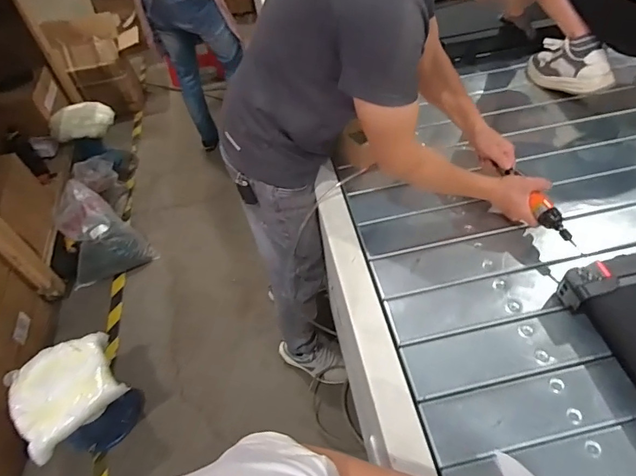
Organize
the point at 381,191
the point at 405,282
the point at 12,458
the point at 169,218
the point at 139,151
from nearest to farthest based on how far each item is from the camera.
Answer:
the point at 405,282 < the point at 381,191 < the point at 12,458 < the point at 169,218 < the point at 139,151

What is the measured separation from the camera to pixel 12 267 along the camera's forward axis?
1.613 m

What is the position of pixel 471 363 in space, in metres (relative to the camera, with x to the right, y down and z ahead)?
(0.261, 0.213, 0.706)

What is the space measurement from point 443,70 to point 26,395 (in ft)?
4.628

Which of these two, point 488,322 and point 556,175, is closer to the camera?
point 488,322

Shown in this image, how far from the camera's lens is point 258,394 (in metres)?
1.513

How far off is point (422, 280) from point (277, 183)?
380mm

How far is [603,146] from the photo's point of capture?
1.040 metres

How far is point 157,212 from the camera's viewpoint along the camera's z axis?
201.5 cm

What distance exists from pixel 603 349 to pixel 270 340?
1.091 meters

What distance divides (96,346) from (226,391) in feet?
1.531

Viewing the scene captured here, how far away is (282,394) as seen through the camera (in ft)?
4.903

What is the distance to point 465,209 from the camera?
3.143ft

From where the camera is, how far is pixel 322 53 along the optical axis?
0.729 m

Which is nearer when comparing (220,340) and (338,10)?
(338,10)

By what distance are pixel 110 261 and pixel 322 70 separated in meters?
1.452

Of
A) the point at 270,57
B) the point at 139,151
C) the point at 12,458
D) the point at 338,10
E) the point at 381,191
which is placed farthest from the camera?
the point at 139,151

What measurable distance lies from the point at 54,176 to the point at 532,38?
2166mm

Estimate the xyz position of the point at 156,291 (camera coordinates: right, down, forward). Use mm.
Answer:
(-769, 258, 2032)

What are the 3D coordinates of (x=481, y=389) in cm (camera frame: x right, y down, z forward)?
(27.0, 25.0, 68.7)

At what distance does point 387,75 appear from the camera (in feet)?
2.289

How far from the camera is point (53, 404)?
1189 millimetres
